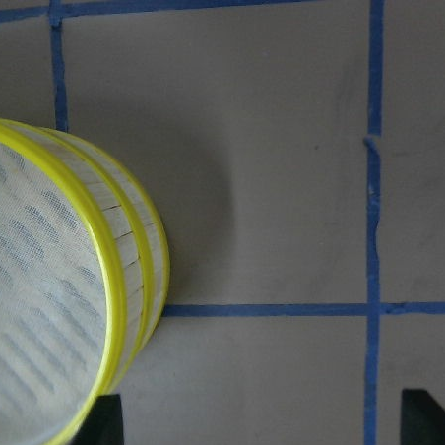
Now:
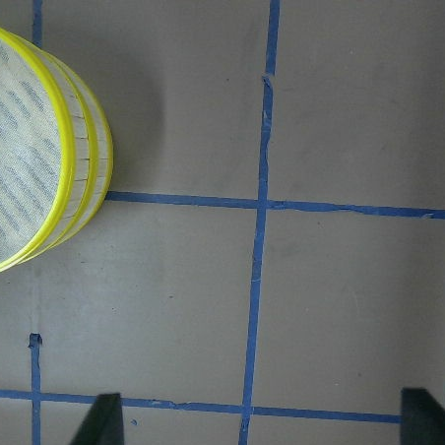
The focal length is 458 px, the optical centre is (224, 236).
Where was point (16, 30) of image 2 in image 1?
[34, 109]
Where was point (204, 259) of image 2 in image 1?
[298, 384]
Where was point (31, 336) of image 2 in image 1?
out of view
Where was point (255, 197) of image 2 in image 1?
[364, 300]
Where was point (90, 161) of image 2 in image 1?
[144, 289]
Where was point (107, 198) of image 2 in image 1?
[165, 314]
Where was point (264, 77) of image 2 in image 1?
[367, 140]
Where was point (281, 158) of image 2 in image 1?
[396, 246]
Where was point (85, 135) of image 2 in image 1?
[135, 256]
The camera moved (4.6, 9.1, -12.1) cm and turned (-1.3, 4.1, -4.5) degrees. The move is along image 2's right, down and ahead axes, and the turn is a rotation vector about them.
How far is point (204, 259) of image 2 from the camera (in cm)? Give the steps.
Match in image 1: (298, 384)
Lens distortion: small
Without the rotation = (298, 384) rotated by (1.3, -4.1, 4.5) degrees = (253, 375)
Disparity in y = 375 - 259 = 116 px
Pixels from centre = 375 - 236 = 139 px
Depth = (focal length · move down - pixels from centre · move ahead) / disparity = (458 · 9.1 - 139 · (-12.1)) / 116 = (4167.8 - (-1681.9)) / 116 = 5849.7 / 116 = 50.4 cm
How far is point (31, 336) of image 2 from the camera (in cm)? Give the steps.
Match in image 1: out of view, so can't triangulate
Depth by eye ≈ 51.9 cm
